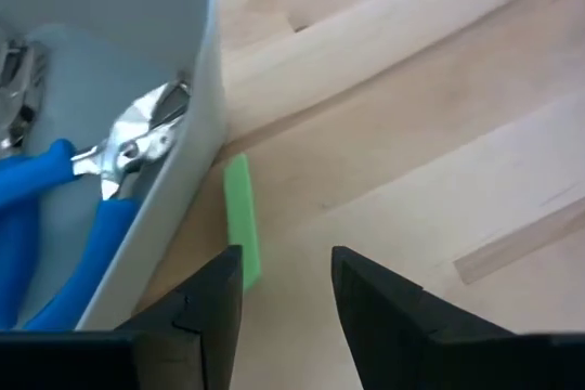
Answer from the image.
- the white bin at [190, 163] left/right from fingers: 36 millimeters left
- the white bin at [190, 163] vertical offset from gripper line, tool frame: 21 millimeters up
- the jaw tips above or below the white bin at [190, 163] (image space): below
